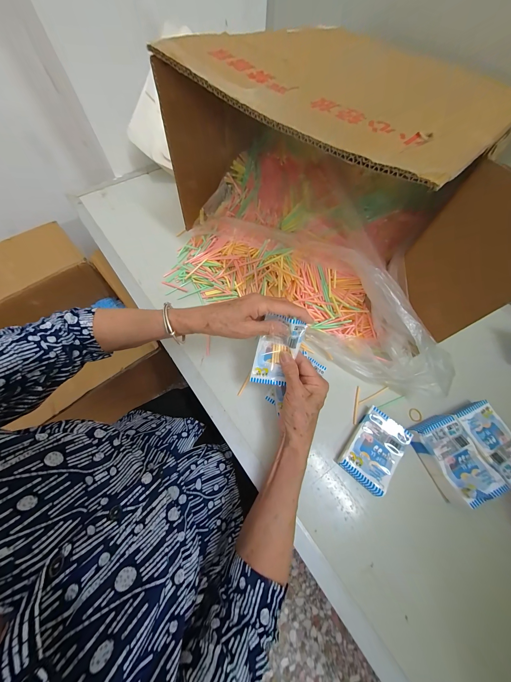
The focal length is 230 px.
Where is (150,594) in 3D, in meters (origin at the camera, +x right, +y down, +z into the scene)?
(-0.086, 0.208, 0.185)

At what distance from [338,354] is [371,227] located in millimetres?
238

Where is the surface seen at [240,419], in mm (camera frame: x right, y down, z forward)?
(-25, 126, 364)

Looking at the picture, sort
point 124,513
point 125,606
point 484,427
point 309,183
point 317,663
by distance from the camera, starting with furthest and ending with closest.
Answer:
point 317,663 → point 309,183 → point 484,427 → point 124,513 → point 125,606

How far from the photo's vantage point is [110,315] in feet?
0.997

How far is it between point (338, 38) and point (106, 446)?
2.297 feet

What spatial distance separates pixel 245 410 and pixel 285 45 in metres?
0.593

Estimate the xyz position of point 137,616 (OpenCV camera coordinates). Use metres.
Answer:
(-0.089, 0.207, 0.170)

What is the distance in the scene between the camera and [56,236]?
23.49 inches

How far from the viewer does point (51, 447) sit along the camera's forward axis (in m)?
0.223

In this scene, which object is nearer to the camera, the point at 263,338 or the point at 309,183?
the point at 263,338

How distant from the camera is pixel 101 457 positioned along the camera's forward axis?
25.4 centimetres

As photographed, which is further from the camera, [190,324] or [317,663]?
[317,663]

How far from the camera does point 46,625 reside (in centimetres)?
14.3

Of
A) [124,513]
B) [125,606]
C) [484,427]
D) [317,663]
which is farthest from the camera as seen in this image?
[317,663]

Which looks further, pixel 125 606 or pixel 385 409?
pixel 385 409

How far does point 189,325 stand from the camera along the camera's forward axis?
0.934ft

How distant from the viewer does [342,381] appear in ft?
1.309

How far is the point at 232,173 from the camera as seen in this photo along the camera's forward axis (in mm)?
478

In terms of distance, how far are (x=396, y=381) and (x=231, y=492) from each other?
334 mm

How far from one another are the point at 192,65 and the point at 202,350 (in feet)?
1.203

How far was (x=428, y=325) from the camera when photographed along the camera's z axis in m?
0.337

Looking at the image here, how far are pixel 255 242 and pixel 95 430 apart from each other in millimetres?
416
